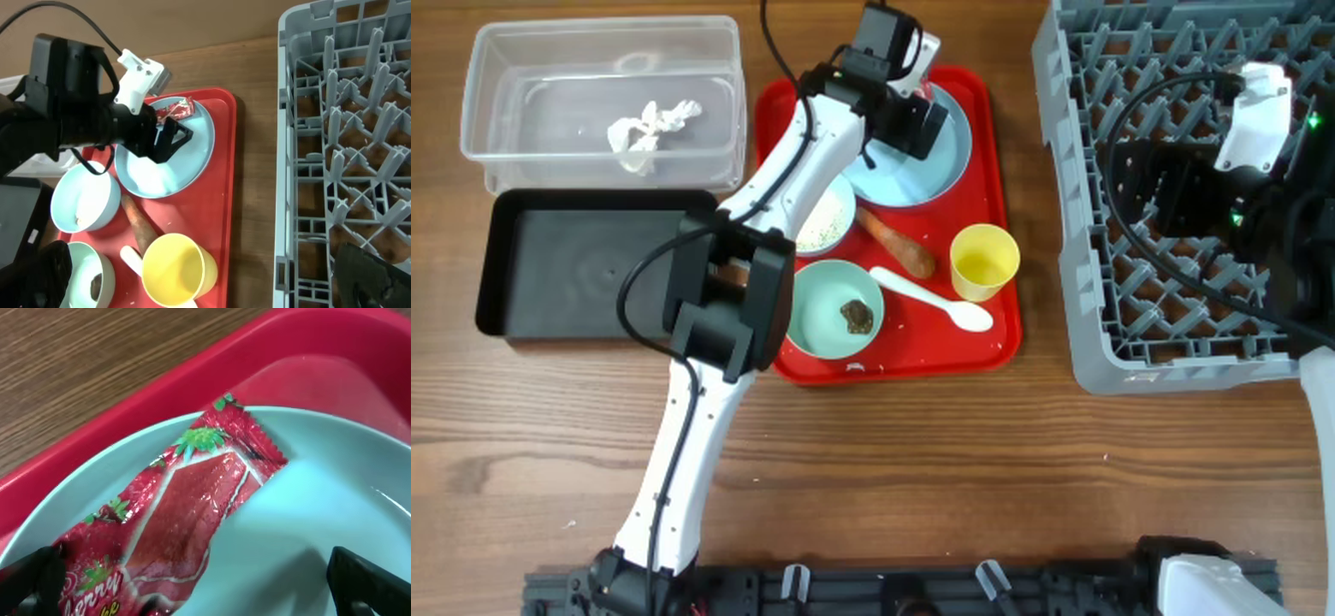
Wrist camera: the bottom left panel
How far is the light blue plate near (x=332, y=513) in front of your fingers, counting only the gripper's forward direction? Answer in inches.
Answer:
0.4 inches
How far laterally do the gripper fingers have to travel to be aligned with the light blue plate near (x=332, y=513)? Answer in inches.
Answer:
right 1.9 inches
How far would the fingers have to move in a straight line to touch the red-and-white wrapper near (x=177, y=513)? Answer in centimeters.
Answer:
1.9 centimeters
